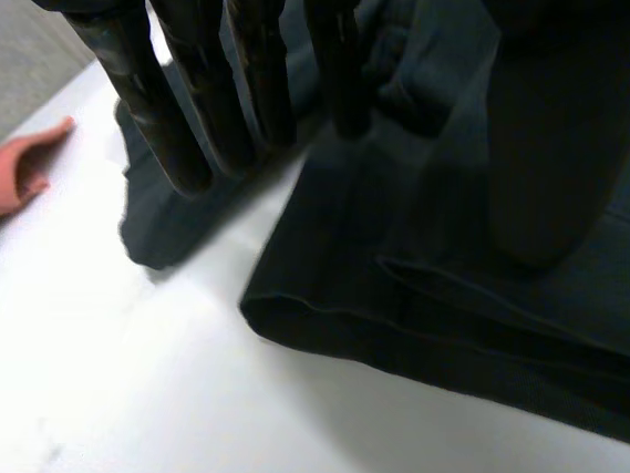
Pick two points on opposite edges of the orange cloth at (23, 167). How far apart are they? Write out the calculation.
Physical span ≈ 5.6 cm
Opposite edges: (12, 138), (35, 196)
Span in the image = √((35 − 12)² + (196 − 138)²) = 62 px
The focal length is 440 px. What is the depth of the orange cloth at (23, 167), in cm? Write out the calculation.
Distance from the camera = focal length × physical span / span in the image = 440 × 5.6 / 62 = 39.7 cm
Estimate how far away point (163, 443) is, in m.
0.170
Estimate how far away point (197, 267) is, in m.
0.225
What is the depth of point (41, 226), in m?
0.344
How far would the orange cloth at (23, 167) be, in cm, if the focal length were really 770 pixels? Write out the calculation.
Distance from the camera = focal length × physical span / span in the image = 770 × 5.6 / 62 = 69.5 cm
